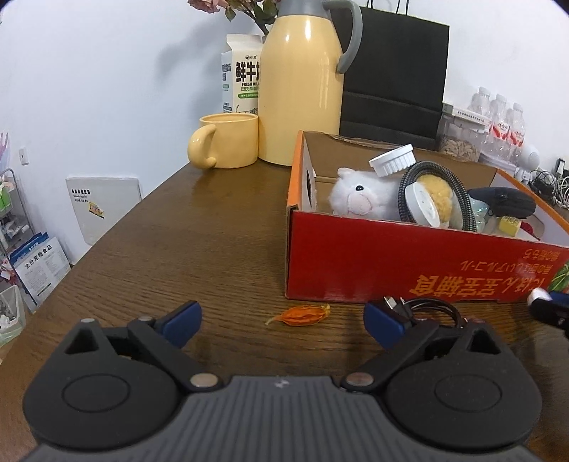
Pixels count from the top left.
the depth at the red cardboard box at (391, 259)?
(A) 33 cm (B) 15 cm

B

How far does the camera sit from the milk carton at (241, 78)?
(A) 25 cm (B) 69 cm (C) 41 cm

C

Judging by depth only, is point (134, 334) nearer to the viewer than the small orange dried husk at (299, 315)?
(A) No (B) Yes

B

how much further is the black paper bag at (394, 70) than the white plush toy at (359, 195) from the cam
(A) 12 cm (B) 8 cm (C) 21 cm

C

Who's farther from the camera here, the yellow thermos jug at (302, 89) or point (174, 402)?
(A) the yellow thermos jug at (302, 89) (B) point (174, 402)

A

